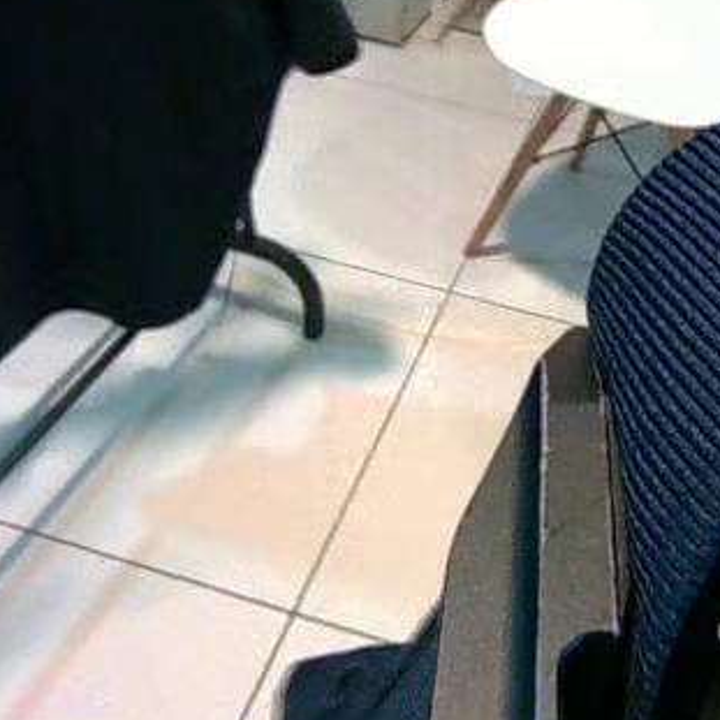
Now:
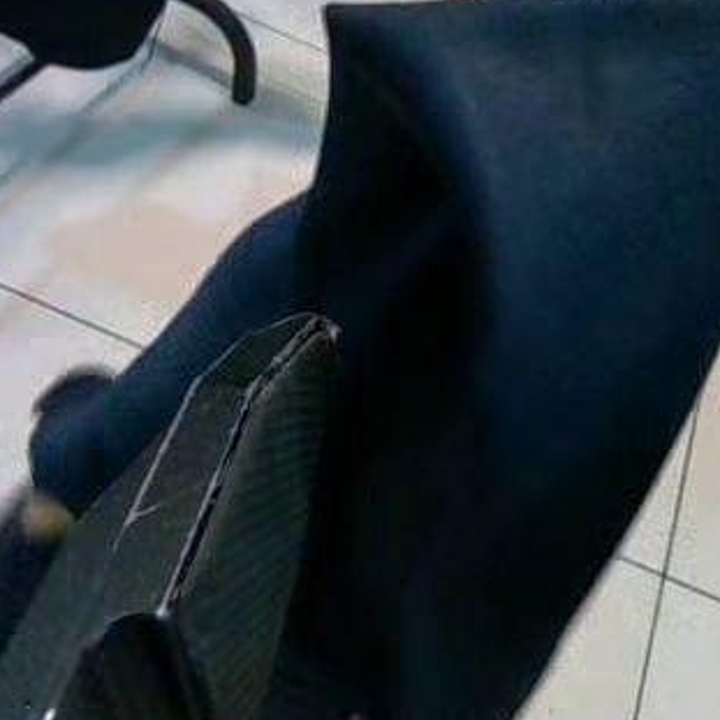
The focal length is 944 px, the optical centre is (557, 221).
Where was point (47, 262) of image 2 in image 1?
[151, 525]
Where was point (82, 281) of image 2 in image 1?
[186, 538]
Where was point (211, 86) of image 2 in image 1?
[283, 326]
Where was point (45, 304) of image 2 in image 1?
[152, 568]
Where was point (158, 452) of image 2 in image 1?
on the gripper
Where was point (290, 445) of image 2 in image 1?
on the gripper
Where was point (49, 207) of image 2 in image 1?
[148, 469]
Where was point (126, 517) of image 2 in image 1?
on the gripper
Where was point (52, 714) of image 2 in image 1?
on the gripper
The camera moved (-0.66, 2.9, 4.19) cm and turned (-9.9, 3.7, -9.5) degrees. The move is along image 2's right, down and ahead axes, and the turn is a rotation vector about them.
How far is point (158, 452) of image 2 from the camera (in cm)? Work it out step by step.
Same point in image 1: it moves with the camera, so can't triangulate
Depth ~ 8.0 cm
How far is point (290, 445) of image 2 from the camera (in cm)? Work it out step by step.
Same point in image 1: it moves with the camera, so can't triangulate
Depth ~ 8.8 cm
